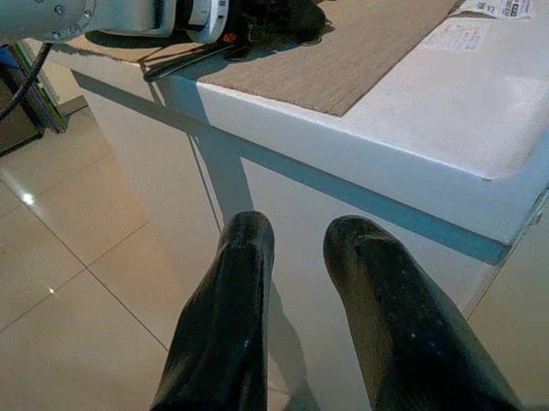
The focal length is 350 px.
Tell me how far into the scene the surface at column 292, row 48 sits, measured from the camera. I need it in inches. 11.8 in
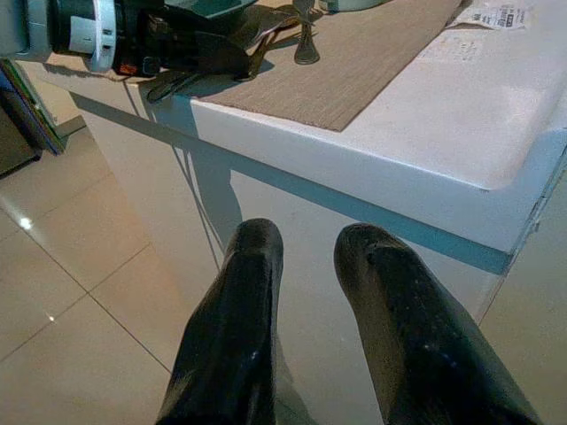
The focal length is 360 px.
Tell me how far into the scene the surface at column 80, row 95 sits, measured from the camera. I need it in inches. 17.9 in
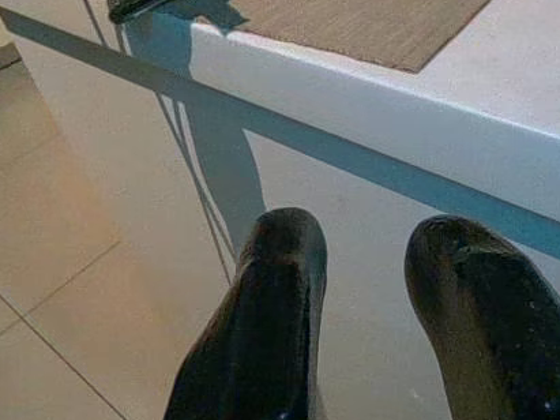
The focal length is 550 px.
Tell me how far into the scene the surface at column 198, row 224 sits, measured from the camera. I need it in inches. 19.2 in
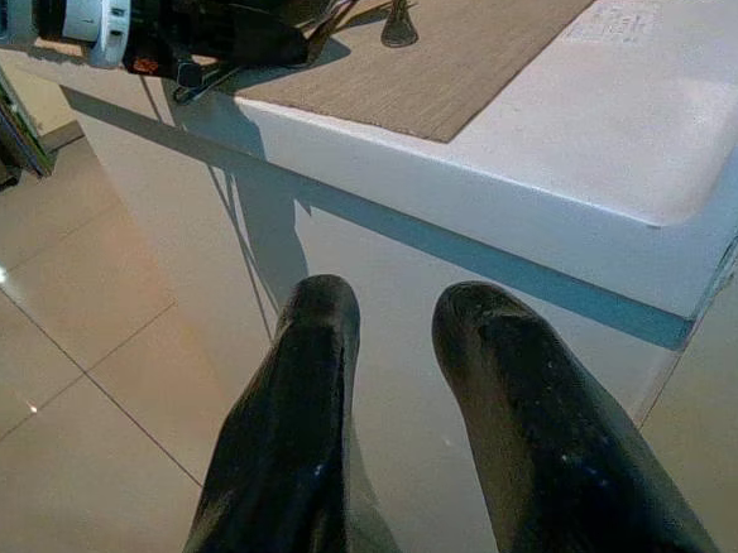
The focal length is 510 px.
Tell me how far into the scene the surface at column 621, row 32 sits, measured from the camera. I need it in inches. 11.1 in
